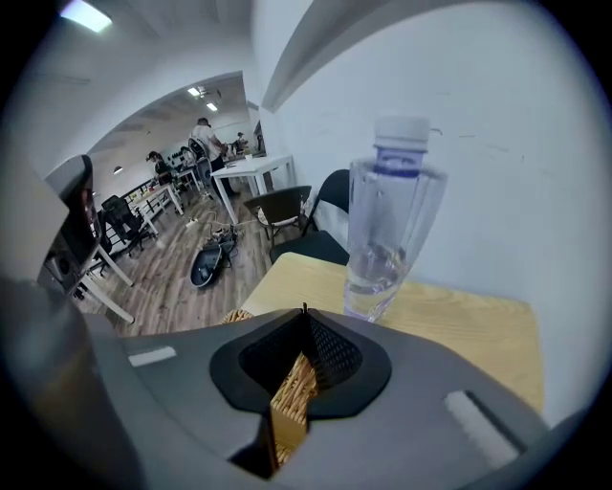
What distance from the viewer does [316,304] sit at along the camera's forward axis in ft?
0.73

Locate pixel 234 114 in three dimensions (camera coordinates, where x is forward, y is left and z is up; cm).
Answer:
(369.5, 256.5, 432.5)

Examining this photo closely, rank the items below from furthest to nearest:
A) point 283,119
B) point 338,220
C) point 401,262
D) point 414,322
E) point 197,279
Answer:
point 283,119 → point 197,279 → point 338,220 → point 414,322 → point 401,262

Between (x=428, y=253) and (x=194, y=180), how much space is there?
5.34 meters

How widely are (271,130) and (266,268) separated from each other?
6.342ft

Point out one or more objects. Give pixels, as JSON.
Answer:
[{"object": "wicker lid", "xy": [292, 383]}, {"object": "clear plastic bottle", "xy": [392, 219]}]

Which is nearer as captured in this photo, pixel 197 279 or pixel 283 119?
pixel 197 279

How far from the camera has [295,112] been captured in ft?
3.19

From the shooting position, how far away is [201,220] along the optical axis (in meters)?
2.11

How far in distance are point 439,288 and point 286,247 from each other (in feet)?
2.38

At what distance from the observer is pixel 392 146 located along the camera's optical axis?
2.38 inches

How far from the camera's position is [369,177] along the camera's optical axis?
0.07 meters

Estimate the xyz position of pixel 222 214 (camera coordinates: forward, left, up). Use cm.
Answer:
(213.8, 142.5, 40.9)

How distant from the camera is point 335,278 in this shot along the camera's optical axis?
0.839 ft

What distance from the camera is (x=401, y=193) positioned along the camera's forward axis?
6.4 centimetres

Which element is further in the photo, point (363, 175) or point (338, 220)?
point (338, 220)

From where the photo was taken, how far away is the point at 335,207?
37.29 inches

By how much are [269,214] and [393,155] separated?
94.3cm
